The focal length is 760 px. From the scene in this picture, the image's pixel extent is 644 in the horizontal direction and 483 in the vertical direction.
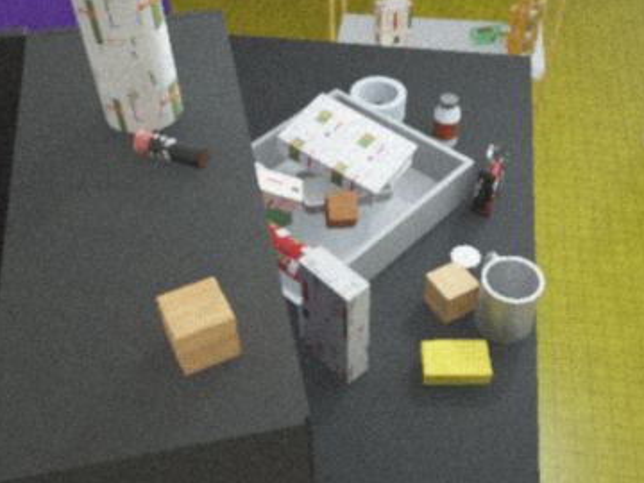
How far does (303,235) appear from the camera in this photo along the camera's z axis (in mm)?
1214

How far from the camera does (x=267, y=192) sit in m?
1.14

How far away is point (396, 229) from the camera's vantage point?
44.48 inches

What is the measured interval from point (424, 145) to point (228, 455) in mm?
952

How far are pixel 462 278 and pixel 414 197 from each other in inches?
9.31

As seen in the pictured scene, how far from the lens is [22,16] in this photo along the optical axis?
1.08 meters

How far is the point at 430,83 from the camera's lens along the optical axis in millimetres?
1502

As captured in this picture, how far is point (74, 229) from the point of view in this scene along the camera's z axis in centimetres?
47.6

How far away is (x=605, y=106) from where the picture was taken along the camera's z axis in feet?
8.72

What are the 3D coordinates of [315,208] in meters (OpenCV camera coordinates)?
(-0.009, -0.050, 1.167)

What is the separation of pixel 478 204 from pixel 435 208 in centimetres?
7.9

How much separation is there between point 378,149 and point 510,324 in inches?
14.34

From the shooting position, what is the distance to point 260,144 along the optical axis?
126.8 centimetres

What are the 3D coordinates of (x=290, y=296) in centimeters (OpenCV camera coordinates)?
(-4.2, 7.5, 103.2)
